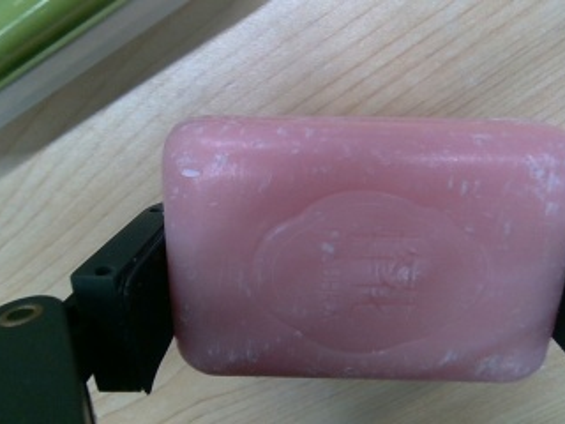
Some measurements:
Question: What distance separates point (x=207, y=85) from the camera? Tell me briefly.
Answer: From the lens, point (x=207, y=85) is about 11.1 cm away.

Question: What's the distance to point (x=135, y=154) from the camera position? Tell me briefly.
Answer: Point (x=135, y=154) is at a depth of 11.8 cm.

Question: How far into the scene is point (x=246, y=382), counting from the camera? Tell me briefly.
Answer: The estimated depth of point (x=246, y=382) from the camera is 13.9 cm.

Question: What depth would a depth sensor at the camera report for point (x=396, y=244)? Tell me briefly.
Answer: The depth of point (x=396, y=244) is 6.4 cm.

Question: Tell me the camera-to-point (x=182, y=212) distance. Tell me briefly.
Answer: The depth of point (x=182, y=212) is 6.8 cm.

